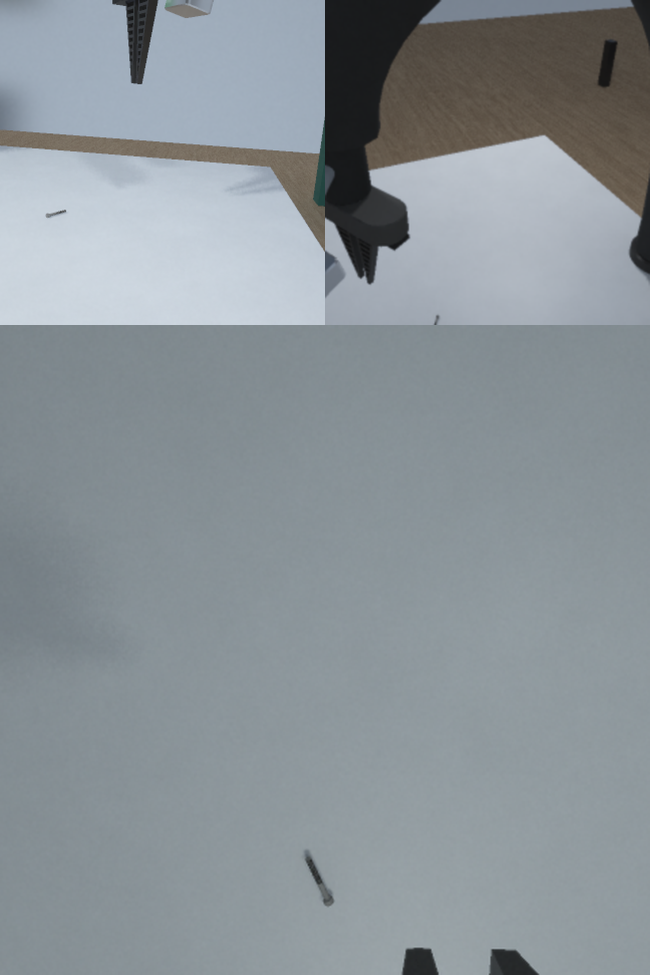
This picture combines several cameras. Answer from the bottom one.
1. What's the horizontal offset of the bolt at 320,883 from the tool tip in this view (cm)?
Left by 2.3 centimetres.
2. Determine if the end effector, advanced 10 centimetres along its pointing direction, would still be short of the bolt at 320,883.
Yes.
